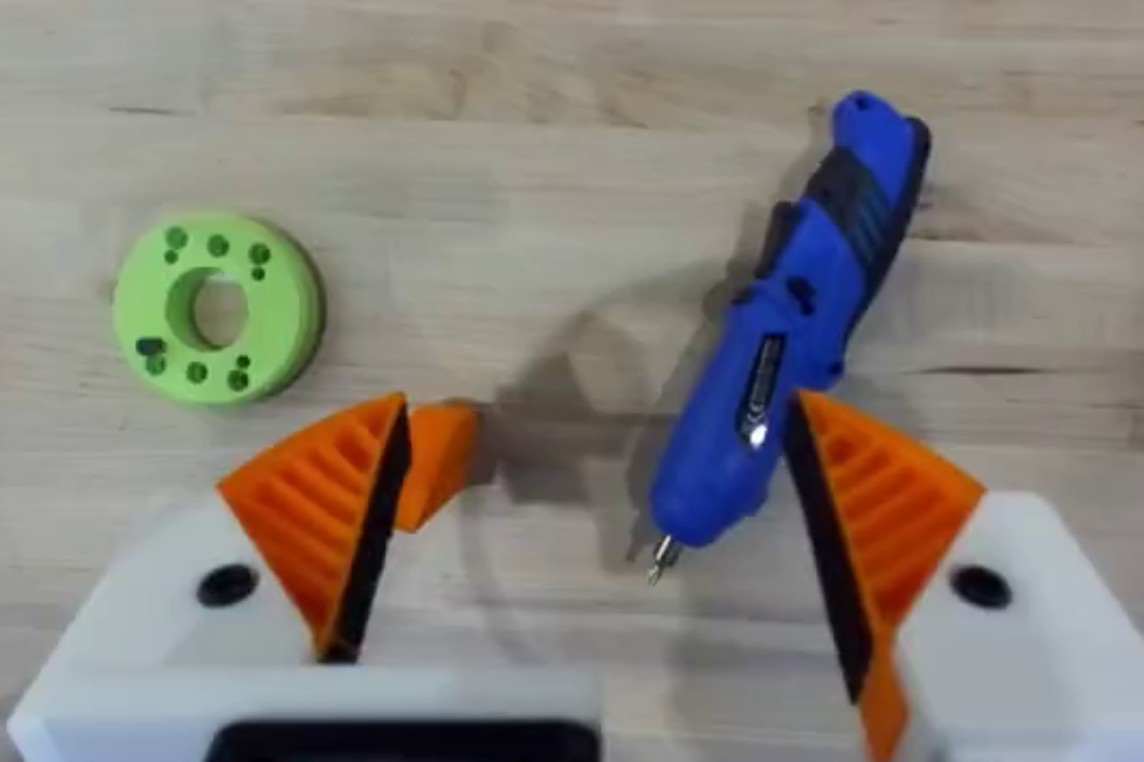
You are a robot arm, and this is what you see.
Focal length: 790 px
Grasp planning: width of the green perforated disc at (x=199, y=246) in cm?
Roughly 9.0 cm.
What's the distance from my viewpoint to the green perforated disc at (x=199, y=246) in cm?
34.9 cm, roughly.
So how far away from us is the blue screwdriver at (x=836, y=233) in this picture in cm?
About 32.2 cm from the camera.
